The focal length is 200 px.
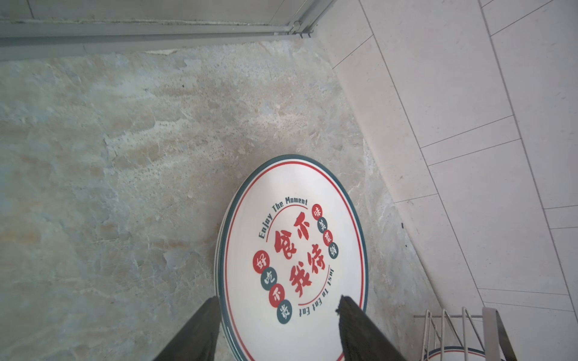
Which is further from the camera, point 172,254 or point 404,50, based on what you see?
point 404,50

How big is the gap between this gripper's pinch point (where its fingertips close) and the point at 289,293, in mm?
109

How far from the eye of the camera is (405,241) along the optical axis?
42.8cm

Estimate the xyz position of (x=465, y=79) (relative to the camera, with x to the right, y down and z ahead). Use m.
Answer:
(0.290, -0.165, 0.313)

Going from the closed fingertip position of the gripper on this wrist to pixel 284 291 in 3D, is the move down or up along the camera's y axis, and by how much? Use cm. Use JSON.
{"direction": "down", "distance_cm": 3.7}

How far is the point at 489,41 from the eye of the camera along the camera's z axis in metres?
0.283

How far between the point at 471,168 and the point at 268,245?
403mm

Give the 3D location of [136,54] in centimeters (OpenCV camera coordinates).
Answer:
(-11.6, -10.5, 16.4)

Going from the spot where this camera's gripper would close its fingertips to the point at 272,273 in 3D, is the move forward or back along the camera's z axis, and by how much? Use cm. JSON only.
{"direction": "forward", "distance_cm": 9.2}

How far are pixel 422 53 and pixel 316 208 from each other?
0.309 metres

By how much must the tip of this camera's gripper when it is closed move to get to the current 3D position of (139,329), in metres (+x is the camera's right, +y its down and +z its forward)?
(-0.088, 0.031, 0.035)

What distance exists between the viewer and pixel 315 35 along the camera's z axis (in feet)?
1.322

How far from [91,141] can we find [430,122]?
0.467 m

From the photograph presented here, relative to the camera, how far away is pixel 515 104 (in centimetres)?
29.6

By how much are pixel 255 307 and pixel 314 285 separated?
0.252 feet

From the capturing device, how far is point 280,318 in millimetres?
182

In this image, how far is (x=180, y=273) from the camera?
15.0cm

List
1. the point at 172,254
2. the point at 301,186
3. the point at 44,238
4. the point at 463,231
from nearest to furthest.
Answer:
the point at 44,238 < the point at 172,254 < the point at 301,186 < the point at 463,231

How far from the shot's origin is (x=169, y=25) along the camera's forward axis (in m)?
0.235

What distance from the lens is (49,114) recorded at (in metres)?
0.124

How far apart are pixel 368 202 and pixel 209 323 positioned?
0.338 m

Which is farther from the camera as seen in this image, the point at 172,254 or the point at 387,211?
the point at 387,211

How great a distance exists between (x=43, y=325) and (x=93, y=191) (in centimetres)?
7.0

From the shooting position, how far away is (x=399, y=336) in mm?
331

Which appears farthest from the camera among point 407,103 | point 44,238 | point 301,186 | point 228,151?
point 407,103

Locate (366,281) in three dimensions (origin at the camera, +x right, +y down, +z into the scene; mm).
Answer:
(108, 103, 250)

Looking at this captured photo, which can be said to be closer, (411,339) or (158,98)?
(158,98)
